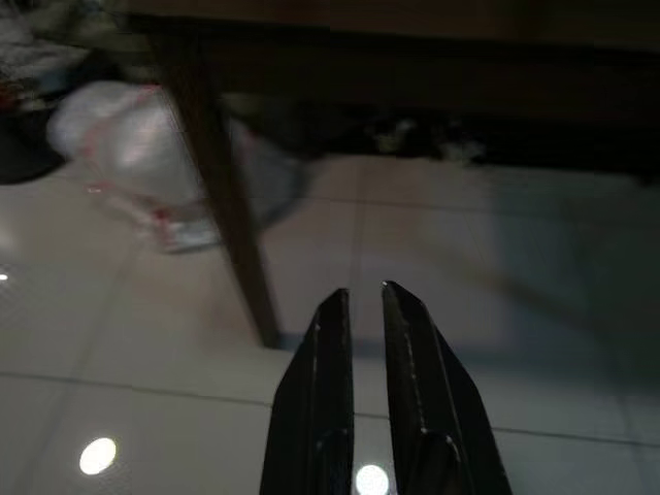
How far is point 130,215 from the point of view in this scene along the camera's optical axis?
1002 millimetres

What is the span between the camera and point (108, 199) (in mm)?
1017

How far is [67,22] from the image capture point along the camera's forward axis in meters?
0.801

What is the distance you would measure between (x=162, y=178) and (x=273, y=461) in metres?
0.866

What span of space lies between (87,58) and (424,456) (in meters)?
1.125

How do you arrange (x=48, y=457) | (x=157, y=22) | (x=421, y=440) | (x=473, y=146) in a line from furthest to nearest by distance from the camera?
1. (x=473, y=146)
2. (x=48, y=457)
3. (x=157, y=22)
4. (x=421, y=440)

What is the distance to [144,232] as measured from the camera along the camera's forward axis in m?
1.011

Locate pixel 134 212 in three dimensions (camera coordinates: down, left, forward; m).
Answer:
(-0.079, 0.465, 0.977)

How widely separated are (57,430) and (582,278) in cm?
109.3

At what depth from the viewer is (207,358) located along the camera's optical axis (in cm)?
83.3

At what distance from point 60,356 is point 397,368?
3.235 ft

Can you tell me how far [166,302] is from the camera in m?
0.909

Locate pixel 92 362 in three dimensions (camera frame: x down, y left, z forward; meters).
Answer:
(0.232, 0.488, 0.846)

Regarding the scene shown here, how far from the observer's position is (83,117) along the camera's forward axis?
85.0cm

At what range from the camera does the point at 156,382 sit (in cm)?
81.4

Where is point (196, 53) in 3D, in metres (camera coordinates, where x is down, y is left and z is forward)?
(-0.157, 0.112, 0.341)

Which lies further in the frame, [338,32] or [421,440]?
[338,32]

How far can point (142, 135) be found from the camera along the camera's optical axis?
2.701ft

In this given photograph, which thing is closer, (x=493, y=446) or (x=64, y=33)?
(x=493, y=446)

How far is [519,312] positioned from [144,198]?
80.8 cm

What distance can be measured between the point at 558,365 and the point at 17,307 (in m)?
1.144

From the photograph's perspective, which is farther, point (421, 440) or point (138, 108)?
point (138, 108)

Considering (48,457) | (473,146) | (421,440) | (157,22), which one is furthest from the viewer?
(473,146)
